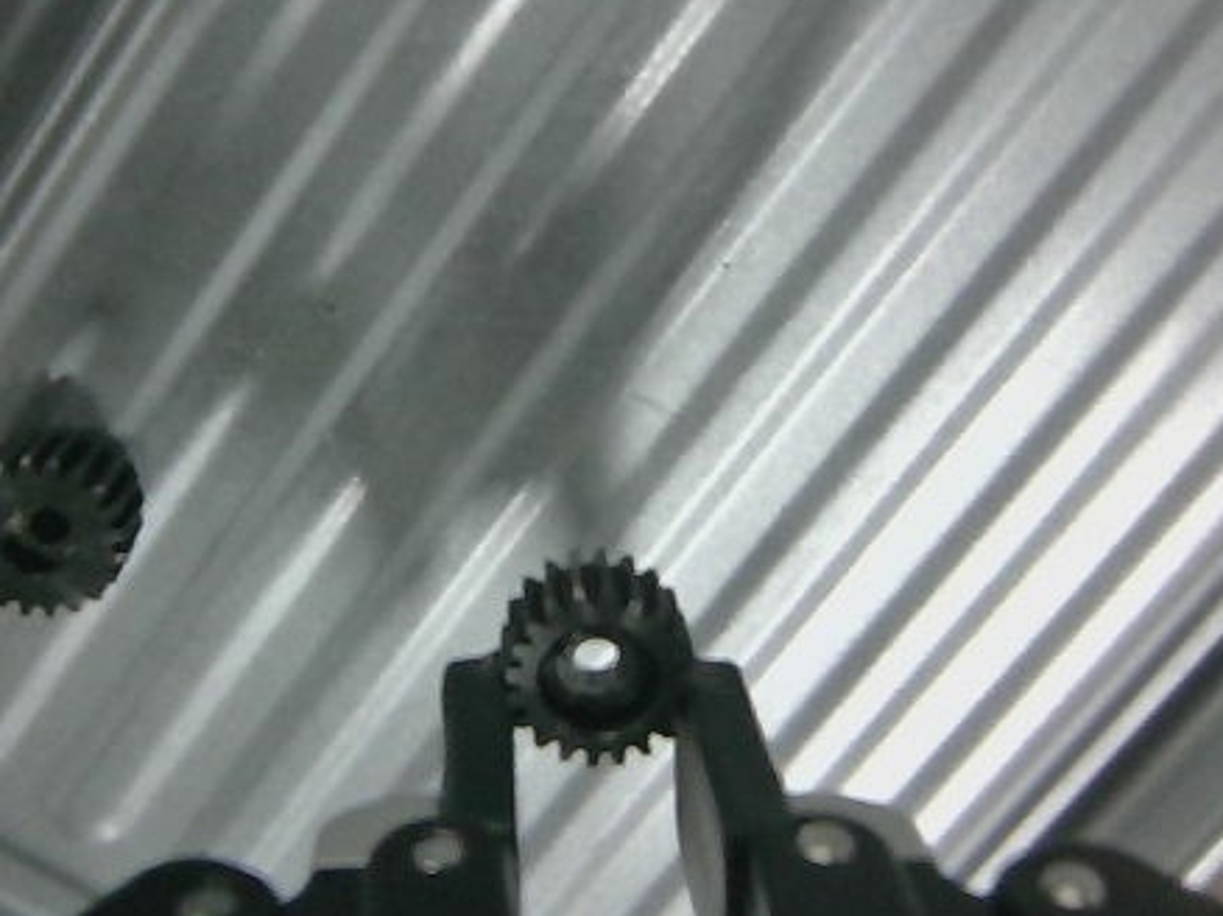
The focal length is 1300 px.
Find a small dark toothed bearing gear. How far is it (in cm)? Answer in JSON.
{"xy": [593, 652], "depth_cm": 16.3}
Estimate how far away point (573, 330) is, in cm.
16.8
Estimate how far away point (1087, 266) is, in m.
0.17
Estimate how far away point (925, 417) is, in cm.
17.3
